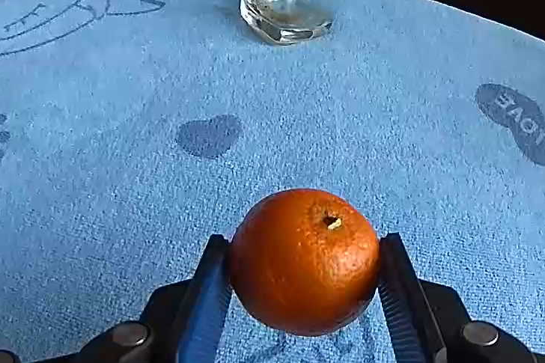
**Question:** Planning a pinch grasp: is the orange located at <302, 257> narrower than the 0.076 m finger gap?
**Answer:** yes

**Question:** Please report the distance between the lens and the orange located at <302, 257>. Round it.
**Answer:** The orange located at <302, 257> appears at a camera distance of 0.10 m.

